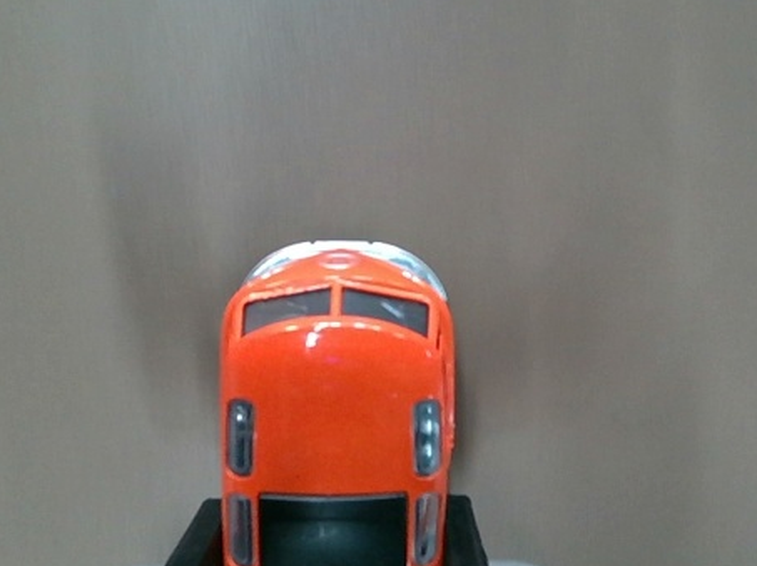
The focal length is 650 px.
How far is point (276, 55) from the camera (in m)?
0.157
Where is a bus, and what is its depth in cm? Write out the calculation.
Position in the image: (336, 338)
Endpoints: (223, 459), (450, 459)
Size in pixels = 450 - 223 = 227 px
Physical size ≈ 4.3 cm
Depth = focal length × physical size / size in pixels = 650 × 4.3 / 227 = 12.3 cm
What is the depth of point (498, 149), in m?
0.162
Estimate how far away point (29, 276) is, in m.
0.161
